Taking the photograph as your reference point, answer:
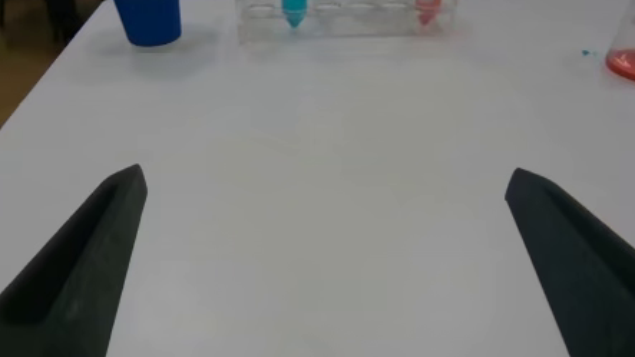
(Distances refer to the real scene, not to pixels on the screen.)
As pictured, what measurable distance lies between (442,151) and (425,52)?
172mm

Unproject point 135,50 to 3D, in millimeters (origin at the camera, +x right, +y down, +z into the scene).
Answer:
(-198, -138, 499)

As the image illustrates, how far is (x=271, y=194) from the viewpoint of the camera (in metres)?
0.331

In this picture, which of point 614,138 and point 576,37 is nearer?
point 614,138

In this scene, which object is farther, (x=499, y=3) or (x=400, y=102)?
(x=499, y=3)

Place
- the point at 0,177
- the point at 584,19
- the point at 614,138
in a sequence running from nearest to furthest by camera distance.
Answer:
the point at 0,177 → the point at 614,138 → the point at 584,19

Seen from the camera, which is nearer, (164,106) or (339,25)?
(164,106)

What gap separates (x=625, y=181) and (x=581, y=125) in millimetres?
72

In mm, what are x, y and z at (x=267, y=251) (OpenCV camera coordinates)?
(-32, 46, 291)

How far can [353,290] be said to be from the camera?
0.270 metres

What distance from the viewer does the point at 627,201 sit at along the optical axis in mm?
332

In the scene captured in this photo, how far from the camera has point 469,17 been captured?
57.3 cm

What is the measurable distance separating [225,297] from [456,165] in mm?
201

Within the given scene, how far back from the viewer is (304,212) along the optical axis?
0.318 m

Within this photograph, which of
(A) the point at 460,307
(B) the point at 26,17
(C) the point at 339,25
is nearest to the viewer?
(A) the point at 460,307

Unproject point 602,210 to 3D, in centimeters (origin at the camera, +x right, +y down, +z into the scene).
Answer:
(19.5, 2.2, 32.6)

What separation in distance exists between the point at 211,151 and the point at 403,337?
207 millimetres

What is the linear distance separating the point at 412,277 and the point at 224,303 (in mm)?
112

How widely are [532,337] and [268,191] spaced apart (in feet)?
0.615

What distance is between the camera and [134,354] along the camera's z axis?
235 mm

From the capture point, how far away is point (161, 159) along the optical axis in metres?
0.358

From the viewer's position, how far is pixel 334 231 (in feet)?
1.002

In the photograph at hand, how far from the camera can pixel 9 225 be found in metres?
0.302
